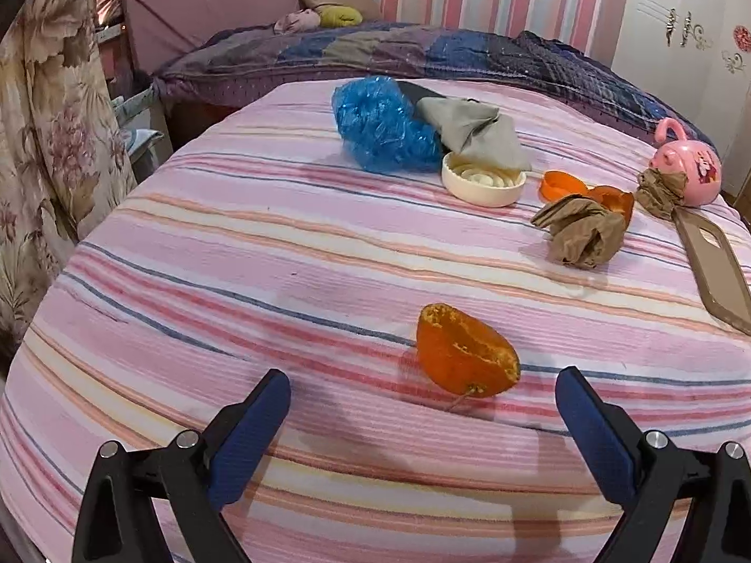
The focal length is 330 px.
the depth move for the crumpled brown paper near (x=579, y=233) to reach the orange peel near (x=466, y=354), relative to the camera, is closer
To reach the crumpled brown paper near (x=579, y=233), the blue plastic bag near (x=379, y=126) would have to move horizontally in the image, toward the right.
Toward the blue plastic bag near (x=379, y=126), the crumpled brown paper near (x=579, y=233) must move in the image in this vertical direction: up.
To get to the spot where the cream lid near (x=482, y=178) is, the orange peel near (x=466, y=354) should go, by the camera's axes, 2.8 centimetres to the right, 9.8 centimetres up and 11.2 centimetres forward.
the orange peel near (x=466, y=354) is the destination; in depth from the camera, the blue plastic bag near (x=379, y=126) goes closer
